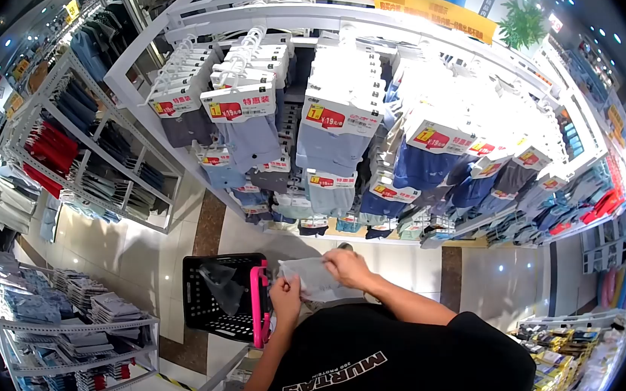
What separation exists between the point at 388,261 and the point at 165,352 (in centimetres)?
202.8

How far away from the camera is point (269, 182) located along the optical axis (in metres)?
0.70

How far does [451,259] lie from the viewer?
157.7cm

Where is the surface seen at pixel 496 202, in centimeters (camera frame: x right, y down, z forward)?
(68.4, 2.3, 66.2)

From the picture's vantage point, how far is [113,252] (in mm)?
1618

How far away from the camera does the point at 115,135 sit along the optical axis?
100.0cm

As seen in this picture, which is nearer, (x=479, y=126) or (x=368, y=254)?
(x=479, y=126)

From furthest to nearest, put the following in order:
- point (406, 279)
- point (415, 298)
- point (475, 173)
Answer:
1. point (406, 279)
2. point (415, 298)
3. point (475, 173)

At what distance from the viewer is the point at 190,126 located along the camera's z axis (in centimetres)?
45.3

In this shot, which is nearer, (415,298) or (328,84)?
(328,84)

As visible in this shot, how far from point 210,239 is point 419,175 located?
160.5cm

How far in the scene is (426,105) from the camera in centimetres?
33.3

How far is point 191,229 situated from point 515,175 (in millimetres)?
1990

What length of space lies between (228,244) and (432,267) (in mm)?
1610

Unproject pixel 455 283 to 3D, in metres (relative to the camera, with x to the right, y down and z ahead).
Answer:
(1.180, 0.722, 1.547)

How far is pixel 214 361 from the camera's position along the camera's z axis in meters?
1.43

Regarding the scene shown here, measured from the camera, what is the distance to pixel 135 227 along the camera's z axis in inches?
66.27

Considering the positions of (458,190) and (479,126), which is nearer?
(479,126)

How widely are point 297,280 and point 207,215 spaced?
4.687ft

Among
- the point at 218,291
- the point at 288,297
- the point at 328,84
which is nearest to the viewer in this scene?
the point at 328,84

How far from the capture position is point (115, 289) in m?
1.39

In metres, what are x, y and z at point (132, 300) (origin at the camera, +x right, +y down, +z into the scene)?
(-1.583, 0.913, 1.399)

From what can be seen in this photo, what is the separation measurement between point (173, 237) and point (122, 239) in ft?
2.32
